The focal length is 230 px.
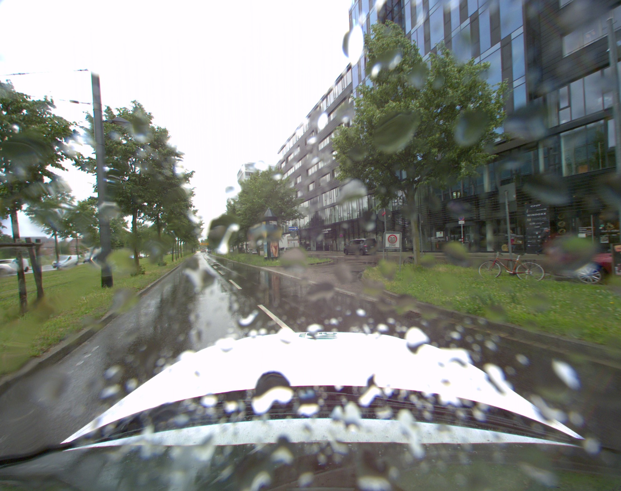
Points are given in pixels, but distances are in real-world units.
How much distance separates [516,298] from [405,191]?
669 centimetres

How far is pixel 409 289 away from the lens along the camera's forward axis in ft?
21.1

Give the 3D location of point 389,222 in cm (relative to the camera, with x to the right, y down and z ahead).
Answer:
(965, -270, 2997)

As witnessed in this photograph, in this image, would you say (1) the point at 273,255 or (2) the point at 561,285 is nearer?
(2) the point at 561,285

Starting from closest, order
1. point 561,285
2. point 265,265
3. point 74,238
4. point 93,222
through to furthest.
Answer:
1. point 561,285
2. point 265,265
3. point 74,238
4. point 93,222

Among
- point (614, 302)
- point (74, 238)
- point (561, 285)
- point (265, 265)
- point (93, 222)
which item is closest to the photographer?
point (614, 302)

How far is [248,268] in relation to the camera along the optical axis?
24080mm

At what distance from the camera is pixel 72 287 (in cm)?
1104

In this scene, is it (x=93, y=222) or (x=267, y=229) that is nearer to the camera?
(x=267, y=229)

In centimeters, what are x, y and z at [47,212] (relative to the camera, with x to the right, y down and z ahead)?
(-3006, -354, 2613)

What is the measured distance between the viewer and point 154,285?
34.3 ft

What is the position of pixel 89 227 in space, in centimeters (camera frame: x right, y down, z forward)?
(-3395, -245, 3503)

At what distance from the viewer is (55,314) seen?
16.8ft

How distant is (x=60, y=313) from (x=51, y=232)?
3278cm

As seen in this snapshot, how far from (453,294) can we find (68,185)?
10090 millimetres

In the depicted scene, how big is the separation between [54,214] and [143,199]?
80.4 ft

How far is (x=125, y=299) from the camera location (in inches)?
272

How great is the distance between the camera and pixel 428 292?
19.1ft

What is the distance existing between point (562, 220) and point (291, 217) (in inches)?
943

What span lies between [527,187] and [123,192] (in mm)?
26330

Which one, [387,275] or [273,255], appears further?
[273,255]

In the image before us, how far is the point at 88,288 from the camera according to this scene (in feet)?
33.2

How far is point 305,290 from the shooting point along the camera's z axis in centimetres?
795
